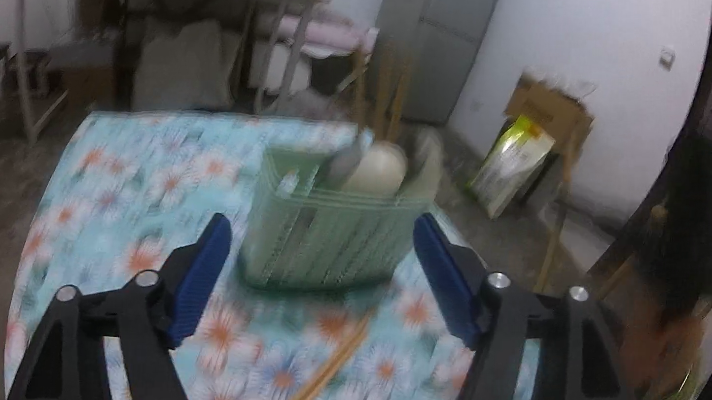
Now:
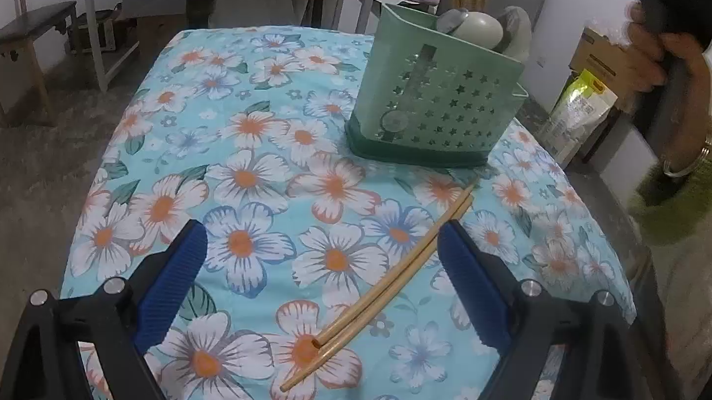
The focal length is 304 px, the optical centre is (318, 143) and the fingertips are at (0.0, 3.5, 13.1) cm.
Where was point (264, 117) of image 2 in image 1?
[154, 251]
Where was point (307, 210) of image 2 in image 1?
[192, 362]
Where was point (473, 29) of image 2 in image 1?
[369, 176]
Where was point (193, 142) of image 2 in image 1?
[88, 278]
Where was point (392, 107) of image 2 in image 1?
[274, 258]
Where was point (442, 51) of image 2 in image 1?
[324, 213]
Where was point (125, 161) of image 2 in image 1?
[33, 292]
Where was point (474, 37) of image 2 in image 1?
[369, 186]
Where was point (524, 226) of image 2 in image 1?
[426, 346]
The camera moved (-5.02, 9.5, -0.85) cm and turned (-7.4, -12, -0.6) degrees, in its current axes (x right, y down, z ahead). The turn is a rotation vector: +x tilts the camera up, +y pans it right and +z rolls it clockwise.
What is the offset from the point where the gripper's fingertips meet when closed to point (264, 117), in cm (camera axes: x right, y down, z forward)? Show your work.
Same point in image 1: (154, 251)
Lens distortion: too large to triangulate
Depth ≈ 30.2 cm
Right of the camera = (x - centre x) * depth / focal length = (264 - 318) * 30.2 / 304 = -5.4 cm
Down from the camera = (y - centre y) * depth / focal length = (117 - 143) * 30.2 / 304 = -2.6 cm
From the fingertips = (right, down, depth) - fingertips = (-5.4, -2.6, 30.2) - (0.0, 3.5, 13.1) = (-5.4, -6.1, 17.1) cm
Between the fingers? no
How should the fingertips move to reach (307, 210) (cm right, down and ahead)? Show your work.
Same point in image 1: (192, 362)
Lens distortion: too large to triangulate
Depth ≈ 22.5 cm
Right of the camera = (x - centre x) * depth / focal length = (307 - 318) * 22.5 / 304 = -0.8 cm
Down from the camera = (y - centre y) * depth / focal length = (210 - 143) * 22.5 / 304 = 5.0 cm
From the fingertips = (right, down, depth) - fingertips = (-0.8, 5.0, 22.5) - (0.0, 3.5, 13.1) = (-0.8, 1.5, 9.4) cm
Between the fingers? no
